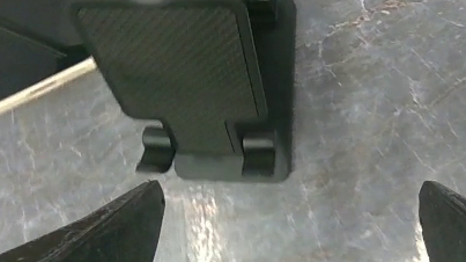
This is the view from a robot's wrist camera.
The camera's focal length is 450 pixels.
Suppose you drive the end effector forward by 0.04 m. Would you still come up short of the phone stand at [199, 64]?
yes
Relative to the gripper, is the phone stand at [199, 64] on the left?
yes
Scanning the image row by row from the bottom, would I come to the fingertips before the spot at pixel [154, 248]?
no
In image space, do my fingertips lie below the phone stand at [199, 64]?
yes
